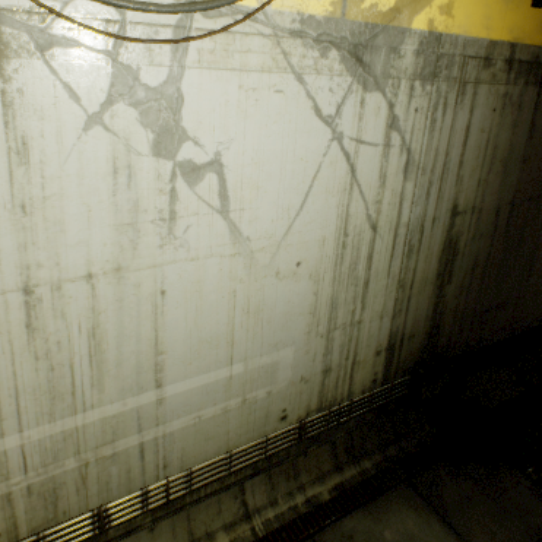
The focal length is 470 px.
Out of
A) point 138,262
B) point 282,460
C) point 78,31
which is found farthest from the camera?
point 282,460

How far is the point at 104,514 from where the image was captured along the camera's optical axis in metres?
4.77

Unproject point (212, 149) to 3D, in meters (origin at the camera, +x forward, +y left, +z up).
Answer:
(3.74, 0.48, 1.01)

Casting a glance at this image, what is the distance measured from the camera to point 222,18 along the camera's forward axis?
3.31m

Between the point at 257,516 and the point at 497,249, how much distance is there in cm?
466

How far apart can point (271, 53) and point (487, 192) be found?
376 cm

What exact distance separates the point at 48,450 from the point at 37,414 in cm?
40

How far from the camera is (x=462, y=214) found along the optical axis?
19.3 feet

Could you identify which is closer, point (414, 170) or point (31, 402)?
point (31, 402)

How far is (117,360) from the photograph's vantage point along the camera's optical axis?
13.6 feet

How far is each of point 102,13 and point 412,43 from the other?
9.65 ft

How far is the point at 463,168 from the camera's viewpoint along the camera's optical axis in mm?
5523

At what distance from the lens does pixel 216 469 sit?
5365 millimetres

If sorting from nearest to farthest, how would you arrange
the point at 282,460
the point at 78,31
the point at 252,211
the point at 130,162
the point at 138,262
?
the point at 78,31
the point at 130,162
the point at 138,262
the point at 252,211
the point at 282,460

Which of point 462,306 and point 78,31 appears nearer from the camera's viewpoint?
point 78,31

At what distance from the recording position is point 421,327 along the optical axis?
6409 mm

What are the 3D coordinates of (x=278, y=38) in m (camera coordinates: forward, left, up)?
(3.60, -0.06, 1.91)

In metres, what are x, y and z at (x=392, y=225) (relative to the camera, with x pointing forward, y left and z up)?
(5.27, -1.39, 0.54)

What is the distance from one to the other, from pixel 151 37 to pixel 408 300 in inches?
172

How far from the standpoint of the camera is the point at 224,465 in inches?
211

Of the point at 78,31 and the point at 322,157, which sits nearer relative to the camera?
the point at 78,31

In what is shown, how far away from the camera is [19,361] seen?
12.2 feet

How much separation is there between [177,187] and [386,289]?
3033mm
